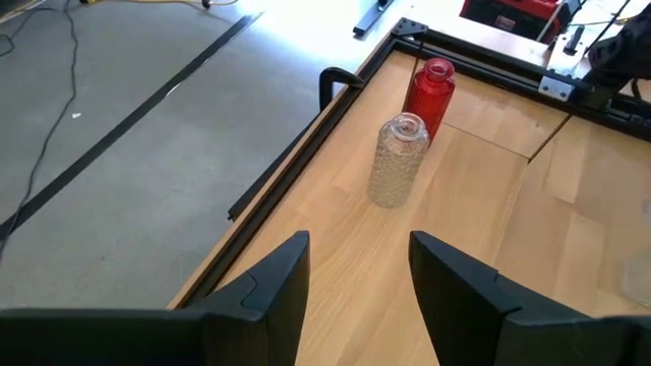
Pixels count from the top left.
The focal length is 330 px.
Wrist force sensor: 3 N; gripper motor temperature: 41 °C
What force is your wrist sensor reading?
My wrist force sensor is reading 3 N.
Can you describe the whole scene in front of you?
I'm looking down at a light wooden work surface with a dark frame along its edges, where a clear textured glass bottle stands beside a red one. My two black gripper fingers reach in from the bottom of the view. Beyond the table is a grey floor with a dark strip and a cable running across it.
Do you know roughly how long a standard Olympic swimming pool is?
An Olympic swimming pool is 50 metres long.
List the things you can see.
Red bottle, clear textured bottle, wooden tabletop, dark frame, gripper fingers, grey floor, cable
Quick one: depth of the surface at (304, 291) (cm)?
About 9.2cm.
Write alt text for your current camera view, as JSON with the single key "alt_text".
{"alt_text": "A red glass bottle and a clear textured glass bottle on a wooden tabletop, seen between two black gripper fingers."}
